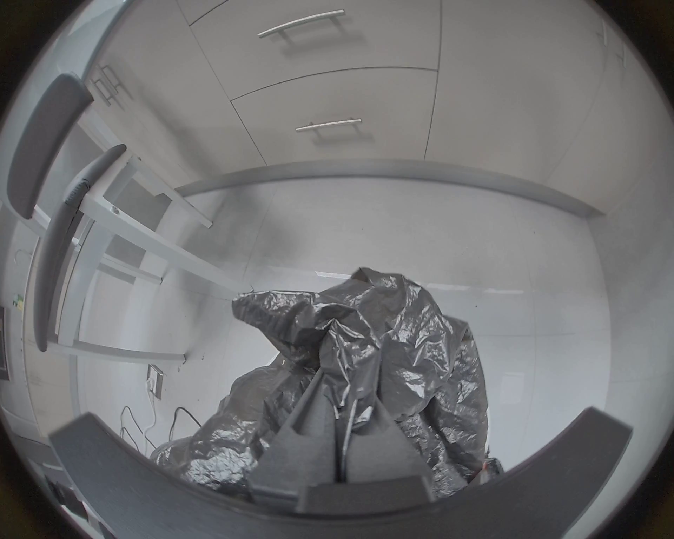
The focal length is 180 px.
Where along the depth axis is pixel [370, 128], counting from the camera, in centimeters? Approximately 34.7 cm
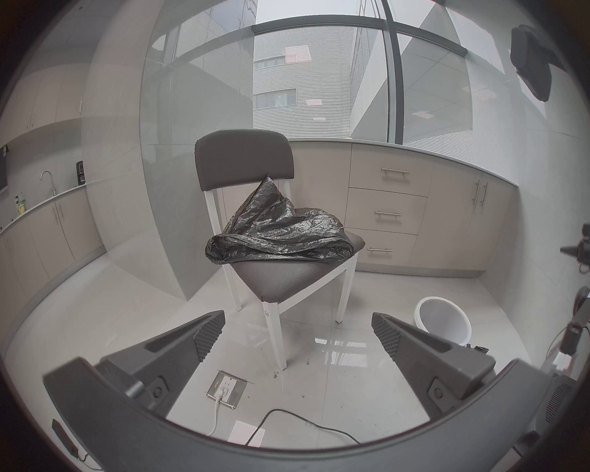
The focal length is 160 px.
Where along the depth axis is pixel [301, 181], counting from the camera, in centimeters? Approximately 81.7 cm
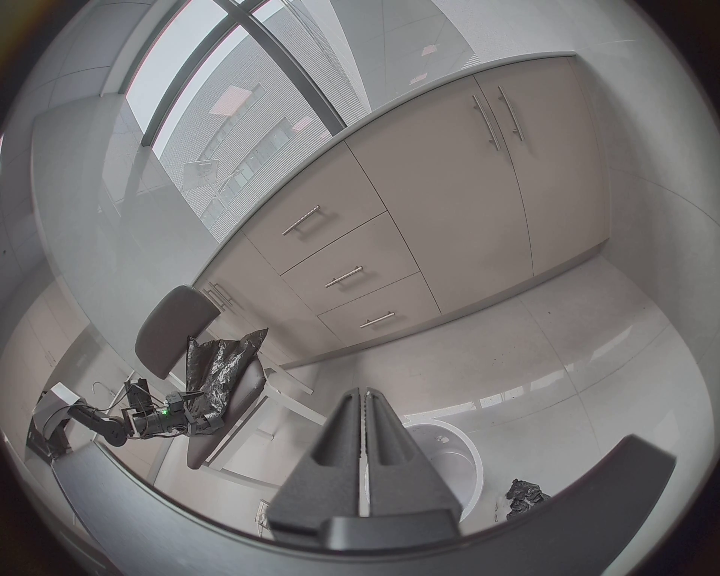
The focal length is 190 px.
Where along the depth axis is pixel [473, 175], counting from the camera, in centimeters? Approximately 42.2 cm
